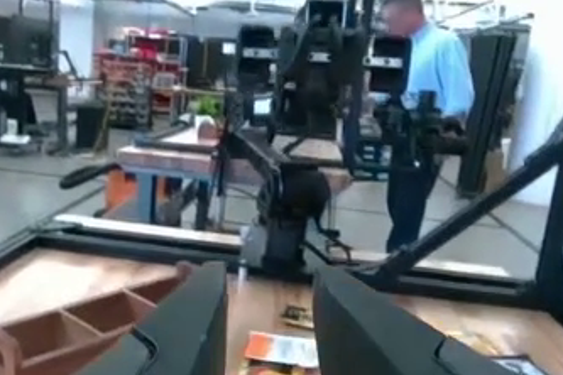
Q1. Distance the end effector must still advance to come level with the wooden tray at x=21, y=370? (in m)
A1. 0.248 m

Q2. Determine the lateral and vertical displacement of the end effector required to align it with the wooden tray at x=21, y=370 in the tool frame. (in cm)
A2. left by 17.0 cm; down by 21.0 cm

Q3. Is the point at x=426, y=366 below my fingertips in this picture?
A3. yes

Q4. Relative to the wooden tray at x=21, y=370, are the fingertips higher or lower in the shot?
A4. higher

